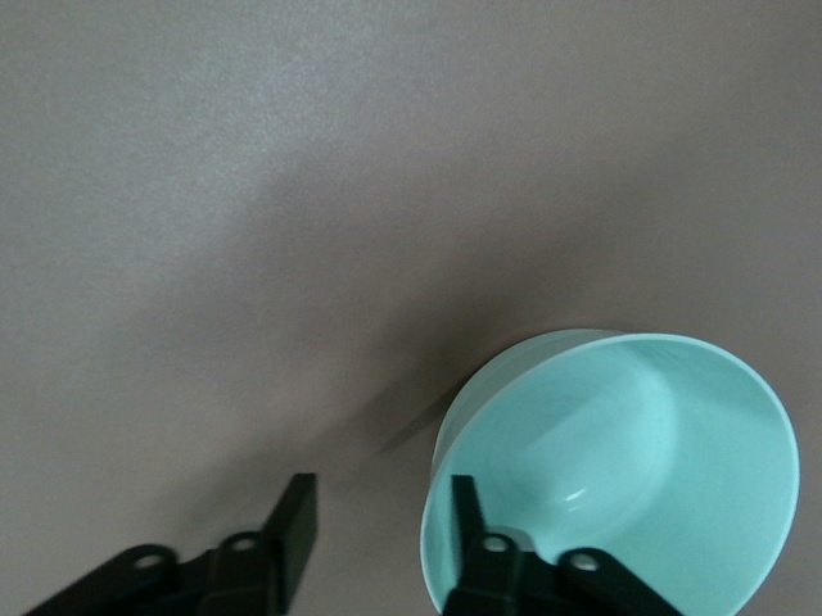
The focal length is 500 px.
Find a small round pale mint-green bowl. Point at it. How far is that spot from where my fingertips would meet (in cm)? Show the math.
Where the fingertips would meet: pixel (383, 501), depth ≈ 16.4 cm
Small round pale mint-green bowl: pixel (644, 448), depth ≈ 19.3 cm
Forward = object depth - fingertip depth = 19.3 - 16.4 = 2.9 cm
Right of the fingertips ≈ 10.0 cm
Down from the fingertips ≈ -1.0 cm
Distance = √(forward² + right² + down²) = √(2.9² + 10.0² + (-1.0)²) = 10.5 cm
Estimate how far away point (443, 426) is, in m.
0.17
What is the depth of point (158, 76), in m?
0.14
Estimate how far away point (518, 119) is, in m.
0.15
